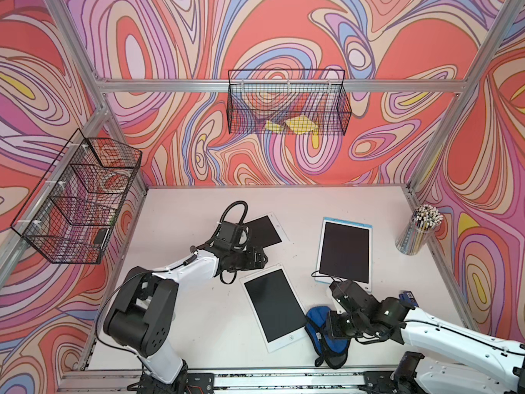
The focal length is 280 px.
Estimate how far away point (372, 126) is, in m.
1.058
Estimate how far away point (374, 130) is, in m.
1.069
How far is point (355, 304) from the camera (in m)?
0.637
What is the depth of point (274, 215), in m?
1.129
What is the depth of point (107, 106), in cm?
95.0
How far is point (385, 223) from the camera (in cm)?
111.3
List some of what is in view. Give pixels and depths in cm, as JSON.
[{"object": "yellow sticky notes", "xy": [299, 124], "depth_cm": 92.7}]
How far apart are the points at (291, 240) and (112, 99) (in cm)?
78.9
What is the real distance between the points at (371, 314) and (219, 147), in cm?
81.3
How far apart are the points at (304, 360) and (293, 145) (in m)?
0.766
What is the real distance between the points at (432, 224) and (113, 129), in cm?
113.0
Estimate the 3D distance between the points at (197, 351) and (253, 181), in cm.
70.8
